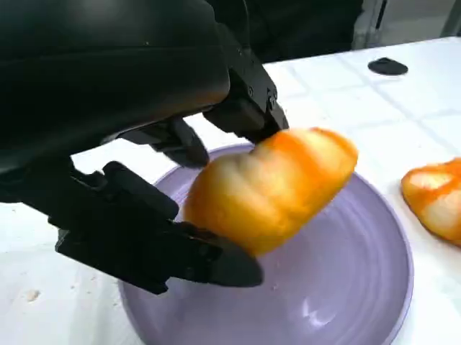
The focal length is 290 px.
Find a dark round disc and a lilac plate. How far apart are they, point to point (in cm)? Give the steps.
Dark round disc: at (388, 66), depth ≈ 43.7 cm
Lilac plate: at (360, 288), depth ≈ 18.1 cm
Difference across the image ≈ 29.0 cm
Depth difference = 43.7 − 18.1 = 25.6 cm
Distance = √(difference across the image² + depth difference²) = √(29.0² + 25.6²) = 38.7 cm
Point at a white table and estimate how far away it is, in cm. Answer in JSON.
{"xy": [338, 100], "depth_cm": 37.5}
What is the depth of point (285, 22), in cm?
63.7
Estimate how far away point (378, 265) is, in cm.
18.7
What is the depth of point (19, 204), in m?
0.269
